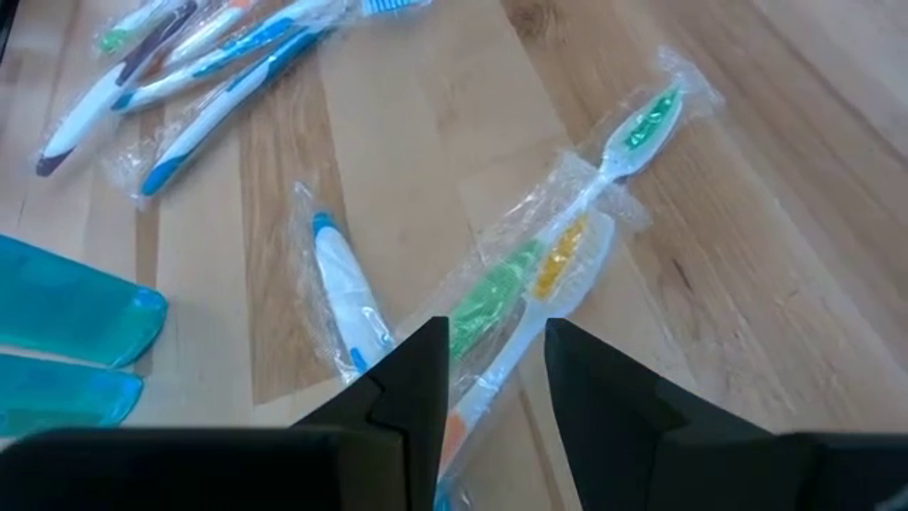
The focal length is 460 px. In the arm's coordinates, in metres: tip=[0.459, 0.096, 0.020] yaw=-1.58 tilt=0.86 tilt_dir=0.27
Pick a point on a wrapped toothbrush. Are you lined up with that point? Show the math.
Wrapped toothbrush: pixel (569, 249)
Where the gripper would land if it went straight down: (522, 363)
Gap right in the picture ≈ 0.018 m
Gap up in the picture ≈ 0.035 m
Picture right, in the arm's axes = (cos(yaw), sin(yaw)) = (cos(-1.58), sin(-1.58)) = (-0.009, -1.000)
Picture up, in the arm's axes = (-sin(yaw), cos(yaw)) = (1.000, -0.009)
Move = gap right × picture right + gap up × picture up = 0.018 × (-0.009, -1.000) + 0.035 × (1.000, -0.009) = (0.035, -0.018) m
Target = tip + move = (0.459, 0.096) + (0.035, -0.018) = (0.494, 0.078) m
Length of the move = √(0.035² + (-0.018)²) = 0.039 m
Lined up (within 0.02 m)? 0.039 ≥ 0.02, so no
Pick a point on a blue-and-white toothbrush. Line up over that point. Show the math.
Blue-and-white toothbrush: pixel (348, 297)
Where the gripper would land if it went straight down: (522, 363)
Gap right in the picture ≈ -0.056 m
Gap up in the picture ≈ 0.024 m
Picture right, in the arm's axes = (cos(yaw), sin(yaw)) = (cos(-1.58), sin(-1.58)) = (-0.009, -1.000)
Picture up, in the arm's axes = (-sin(yaw), cos(yaw)) = (1.000, -0.009)
Move = gap right × picture right + gap up × picture up = -0.056 × (-0.009, -1.000) + 0.024 × (1.000, -0.009) = (0.025, 0.056) m
Target = tip + move = (0.459, 0.096) + (0.025, 0.056) = (0.484, 0.152) m
Length of the move = √(0.025² + 0.056²) = 0.061 m
Lined up before moving (within 0.02 m)? 0.061 ≥ 0.02, so no
